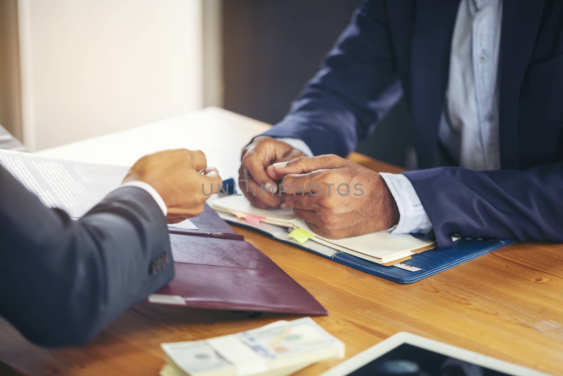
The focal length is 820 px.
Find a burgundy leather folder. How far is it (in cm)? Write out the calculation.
Location: (228, 274)
Edge pixels: (173, 252), (326, 313)
Apparent size = sqrt((326 - 173)**2 + (313 - 252)**2) = 165 px
True size ~ 17.5 cm
Depth = focal length * true size / apparent size = 820 * 17.5 / 165 = 87.0 cm
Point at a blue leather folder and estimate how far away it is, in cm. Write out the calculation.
Location: (419, 260)
Edge pixels: (227, 219), (511, 242)
Apparent size = sqrt((511 - 227)**2 + (242 - 219)**2) = 285 px
True size ~ 34.1 cm
Depth = focal length * true size / apparent size = 820 * 34.1 / 285 = 98.1 cm
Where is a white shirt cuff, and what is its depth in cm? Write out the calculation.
Location: (407, 205)
Edge pixels: (393, 173), (419, 233)
Apparent size = sqrt((419 - 393)**2 + (233 - 173)**2) = 65 px
True size ~ 8.1 cm
Depth = focal length * true size / apparent size = 820 * 8.1 / 65 = 102.2 cm
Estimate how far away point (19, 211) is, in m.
0.711
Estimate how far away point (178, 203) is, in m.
0.858
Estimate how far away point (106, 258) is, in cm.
74.6
